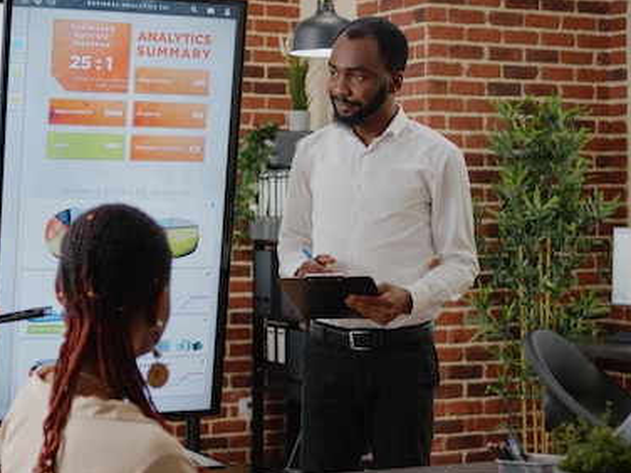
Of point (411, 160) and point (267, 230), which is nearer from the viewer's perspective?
point (411, 160)

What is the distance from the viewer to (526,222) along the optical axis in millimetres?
6290

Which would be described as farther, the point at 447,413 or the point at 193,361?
the point at 447,413

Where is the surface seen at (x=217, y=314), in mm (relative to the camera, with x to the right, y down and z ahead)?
(-254, 202, 3742)

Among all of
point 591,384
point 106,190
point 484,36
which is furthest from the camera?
point 484,36

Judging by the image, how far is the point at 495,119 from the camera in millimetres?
6480

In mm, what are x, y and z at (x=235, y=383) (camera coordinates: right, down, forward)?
(-420, 773, 7604)

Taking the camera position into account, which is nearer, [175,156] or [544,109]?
[175,156]

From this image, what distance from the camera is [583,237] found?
6429 mm

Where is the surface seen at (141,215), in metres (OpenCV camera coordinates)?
(-0.23, -0.03, 1.88)

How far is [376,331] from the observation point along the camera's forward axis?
153 inches

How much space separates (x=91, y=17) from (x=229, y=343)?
166 inches

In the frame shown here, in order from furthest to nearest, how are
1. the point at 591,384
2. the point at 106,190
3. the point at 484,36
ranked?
the point at 484,36, the point at 591,384, the point at 106,190

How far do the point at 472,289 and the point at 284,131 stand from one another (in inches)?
54.5

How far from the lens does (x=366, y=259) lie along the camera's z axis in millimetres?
4024

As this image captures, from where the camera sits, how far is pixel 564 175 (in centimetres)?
630

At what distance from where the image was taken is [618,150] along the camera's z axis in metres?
6.83

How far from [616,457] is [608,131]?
4736 millimetres

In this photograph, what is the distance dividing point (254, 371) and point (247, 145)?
46.9 inches

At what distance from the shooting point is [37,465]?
6.00 ft

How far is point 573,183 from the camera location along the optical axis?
629cm

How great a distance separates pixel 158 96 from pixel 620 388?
8.41ft

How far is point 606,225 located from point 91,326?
5192 mm
